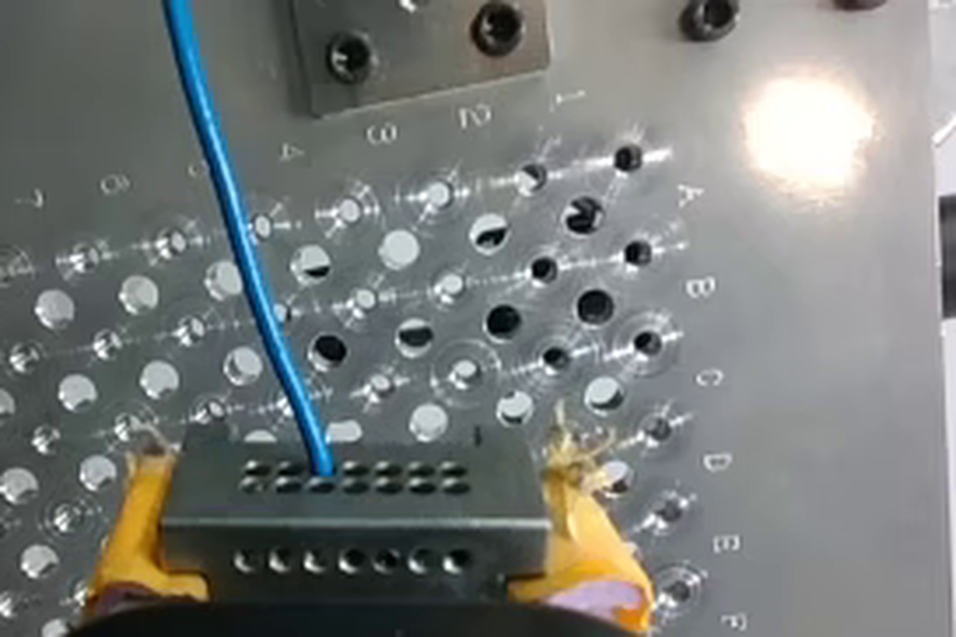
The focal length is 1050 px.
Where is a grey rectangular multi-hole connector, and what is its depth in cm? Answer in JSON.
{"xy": [421, 523], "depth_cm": 11.1}
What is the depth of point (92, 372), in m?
0.245
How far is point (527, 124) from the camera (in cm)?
22.3
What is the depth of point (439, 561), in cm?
11.3
